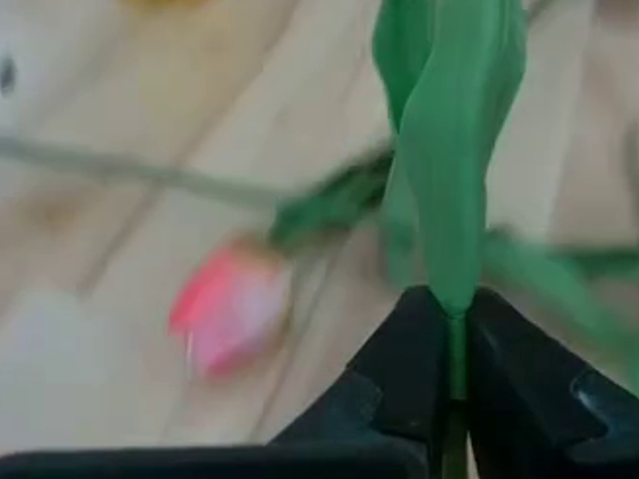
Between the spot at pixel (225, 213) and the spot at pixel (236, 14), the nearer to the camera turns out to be the spot at pixel (225, 213).
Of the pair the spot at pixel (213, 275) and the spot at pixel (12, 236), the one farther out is the spot at pixel (12, 236).
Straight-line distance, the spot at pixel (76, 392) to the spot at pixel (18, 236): 2.8 inches.
